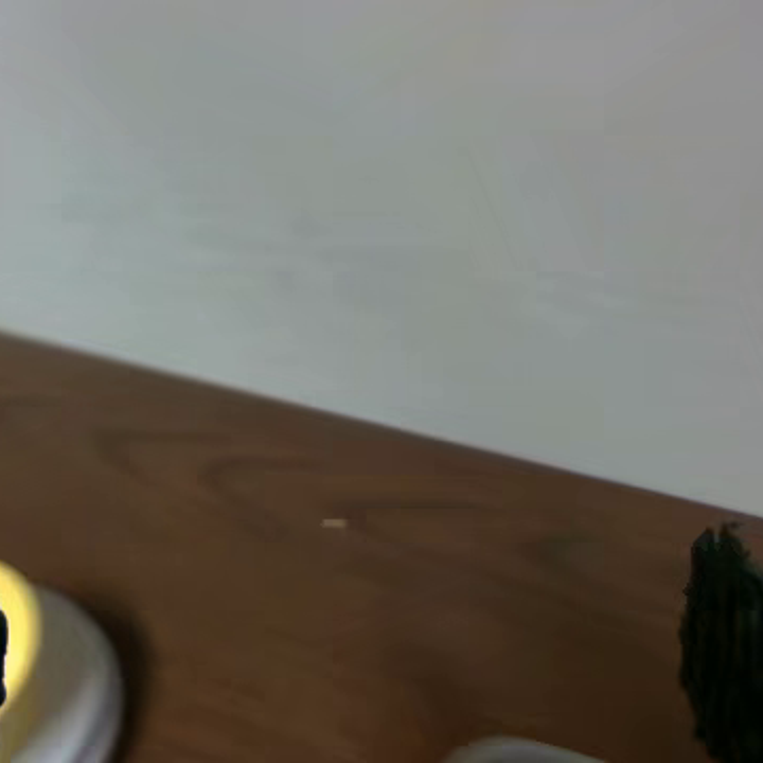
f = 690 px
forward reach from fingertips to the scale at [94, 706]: 0.157 m
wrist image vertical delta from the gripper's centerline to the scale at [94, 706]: down 0.206 m
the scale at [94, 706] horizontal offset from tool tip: left 0.111 m
